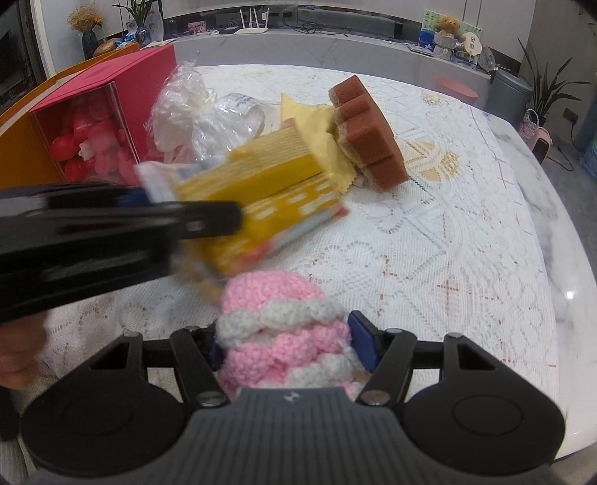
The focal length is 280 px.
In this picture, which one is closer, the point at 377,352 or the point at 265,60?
the point at 377,352

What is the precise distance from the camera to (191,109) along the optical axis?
7.19 inches

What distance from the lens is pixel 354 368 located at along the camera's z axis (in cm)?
10.0

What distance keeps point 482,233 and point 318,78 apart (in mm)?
377

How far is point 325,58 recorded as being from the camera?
132.4 cm

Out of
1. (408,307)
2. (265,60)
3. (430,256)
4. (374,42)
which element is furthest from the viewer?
(265,60)

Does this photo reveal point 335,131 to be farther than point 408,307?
Yes

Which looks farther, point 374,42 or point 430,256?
point 374,42

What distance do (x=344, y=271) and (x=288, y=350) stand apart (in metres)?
0.102

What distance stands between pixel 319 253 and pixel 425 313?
0.277 feet

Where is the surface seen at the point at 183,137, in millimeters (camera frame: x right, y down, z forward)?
(-86, -90, 193)

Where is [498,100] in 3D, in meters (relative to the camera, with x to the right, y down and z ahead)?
(1.108, -0.827, 1.040)

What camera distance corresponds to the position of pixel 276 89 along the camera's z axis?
382 mm

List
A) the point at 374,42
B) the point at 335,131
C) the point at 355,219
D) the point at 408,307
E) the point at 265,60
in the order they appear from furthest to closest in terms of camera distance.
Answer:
the point at 265,60, the point at 374,42, the point at 335,131, the point at 355,219, the point at 408,307

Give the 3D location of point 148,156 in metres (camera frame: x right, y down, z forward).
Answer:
(-0.126, -0.084, 0.210)

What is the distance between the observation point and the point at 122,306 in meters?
0.166

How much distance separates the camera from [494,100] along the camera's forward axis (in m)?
1.072

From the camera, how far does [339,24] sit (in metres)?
1.328

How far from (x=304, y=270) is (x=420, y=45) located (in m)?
1.844

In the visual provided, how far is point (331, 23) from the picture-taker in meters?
1.332

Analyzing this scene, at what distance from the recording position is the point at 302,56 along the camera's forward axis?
52.83 inches

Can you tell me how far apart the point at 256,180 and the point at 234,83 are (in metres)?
0.351

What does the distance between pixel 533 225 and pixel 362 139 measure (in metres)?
0.224
